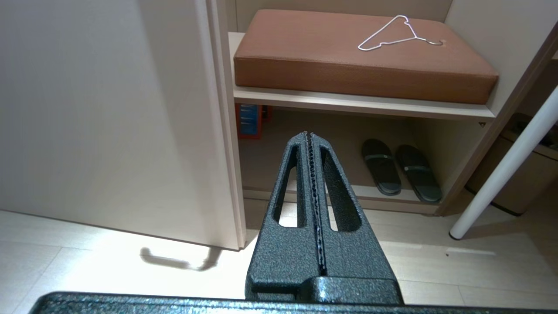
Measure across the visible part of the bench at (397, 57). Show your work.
Actual size ≈ 65.6 cm
Opposite edges: (239, 45), (490, 65)
Apparent size = √((490 - 239)² + (65 - 45)²) = 252 px
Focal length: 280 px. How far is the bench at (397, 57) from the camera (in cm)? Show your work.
Distance from the camera = focal length × actual size / apparent size = 280 × 65.6 / 252 = 72.9 cm
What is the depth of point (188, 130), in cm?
58.9
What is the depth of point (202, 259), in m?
0.867
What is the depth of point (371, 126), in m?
1.228
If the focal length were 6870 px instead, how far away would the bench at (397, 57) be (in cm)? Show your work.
Distance from the camera = focal length × actual size / apparent size = 6870 × 65.6 / 252 = 1788.4 cm
